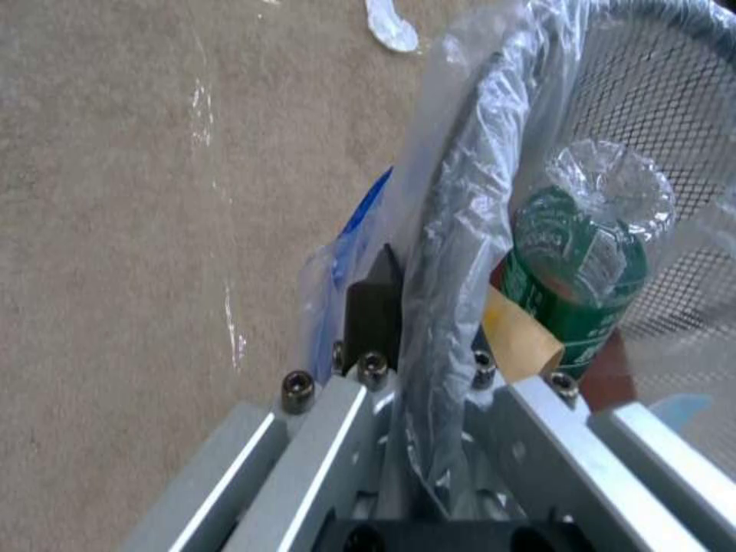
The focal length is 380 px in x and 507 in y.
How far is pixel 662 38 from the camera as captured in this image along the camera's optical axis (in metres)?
0.129

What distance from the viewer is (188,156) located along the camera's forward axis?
456 mm

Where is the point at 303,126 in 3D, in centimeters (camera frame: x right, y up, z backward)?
(-9.6, 16.1, -54.9)

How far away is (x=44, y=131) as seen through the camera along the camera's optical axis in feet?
1.276

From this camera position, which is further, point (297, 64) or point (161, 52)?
point (297, 64)

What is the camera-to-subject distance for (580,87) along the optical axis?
13.9 centimetres

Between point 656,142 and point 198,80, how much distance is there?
1.631 ft

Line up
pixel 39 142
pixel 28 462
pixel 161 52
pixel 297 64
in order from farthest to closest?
pixel 297 64
pixel 161 52
pixel 39 142
pixel 28 462

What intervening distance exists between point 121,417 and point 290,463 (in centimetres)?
38.4

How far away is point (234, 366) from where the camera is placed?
429 mm

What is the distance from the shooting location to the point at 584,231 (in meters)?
0.142

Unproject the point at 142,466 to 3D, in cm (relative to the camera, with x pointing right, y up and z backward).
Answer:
(-22.4, -14.2, -36.6)

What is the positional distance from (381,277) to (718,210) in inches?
5.98

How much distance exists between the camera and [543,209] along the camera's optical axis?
0.148 metres

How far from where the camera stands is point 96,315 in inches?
14.80

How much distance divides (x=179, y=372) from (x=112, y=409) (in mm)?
64

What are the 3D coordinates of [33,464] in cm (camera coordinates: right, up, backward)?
(-29.8, -12.7, -32.9)

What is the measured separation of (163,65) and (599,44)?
0.496 m

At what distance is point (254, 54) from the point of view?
21.06 inches

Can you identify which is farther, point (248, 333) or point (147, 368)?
point (248, 333)

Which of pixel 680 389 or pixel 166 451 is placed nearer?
pixel 680 389

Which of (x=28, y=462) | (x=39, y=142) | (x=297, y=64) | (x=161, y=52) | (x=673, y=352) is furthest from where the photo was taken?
(x=297, y=64)

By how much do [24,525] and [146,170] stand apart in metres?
0.277
